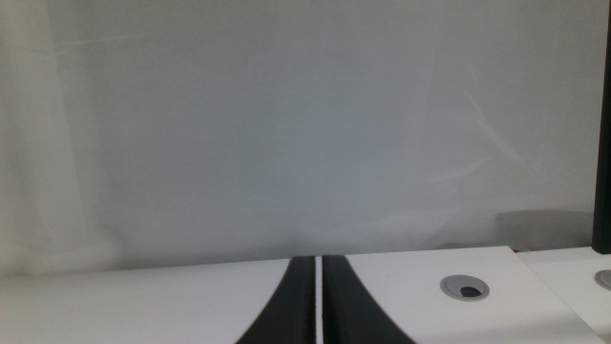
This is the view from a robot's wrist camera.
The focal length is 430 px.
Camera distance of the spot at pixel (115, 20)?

53.1 cm

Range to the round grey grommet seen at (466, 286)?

55.1 cm

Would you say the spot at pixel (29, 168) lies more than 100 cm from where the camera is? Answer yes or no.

no

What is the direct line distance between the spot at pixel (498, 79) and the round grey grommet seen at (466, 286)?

28.6 cm

